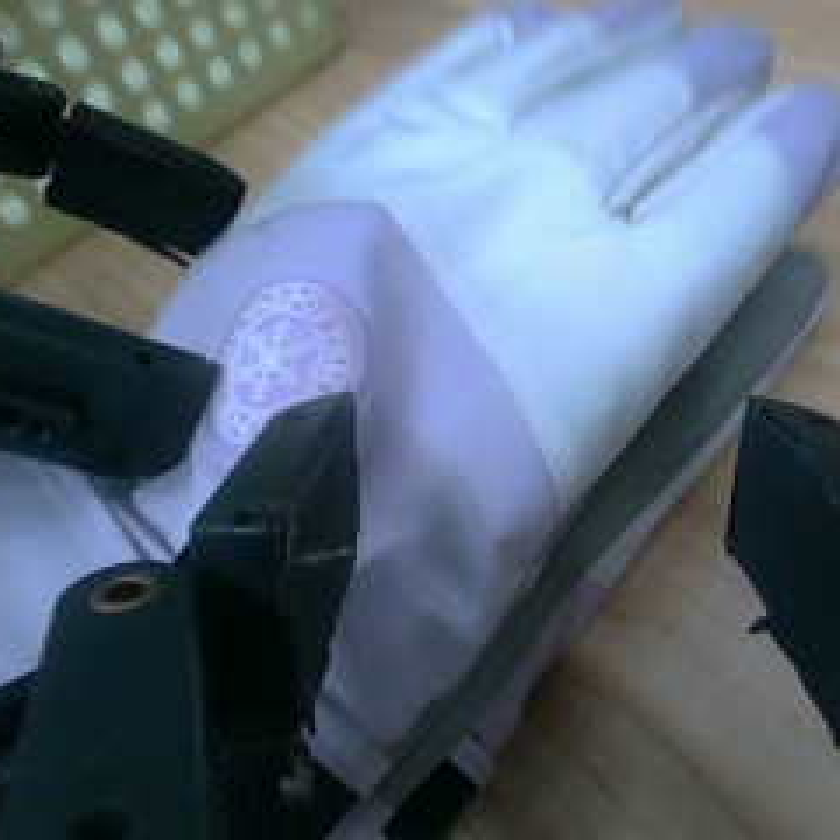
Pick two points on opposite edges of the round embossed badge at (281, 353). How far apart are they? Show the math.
True span ≈ 2.1 cm
Edges: (224, 385), (356, 313)
Apparent span = √((356 - 224)² + (385 - 313)²) = 150 px
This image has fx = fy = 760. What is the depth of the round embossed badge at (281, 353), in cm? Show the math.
Distance = focal length × true span / apparent span = 760 × 2.1 / 150 = 10.6 cm
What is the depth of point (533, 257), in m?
0.111
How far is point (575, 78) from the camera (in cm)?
14.6
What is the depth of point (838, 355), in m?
0.187
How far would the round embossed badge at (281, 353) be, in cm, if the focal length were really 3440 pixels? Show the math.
Distance = focal length × true span / apparent span = 3440 × 2.1 / 150 = 48.2 cm
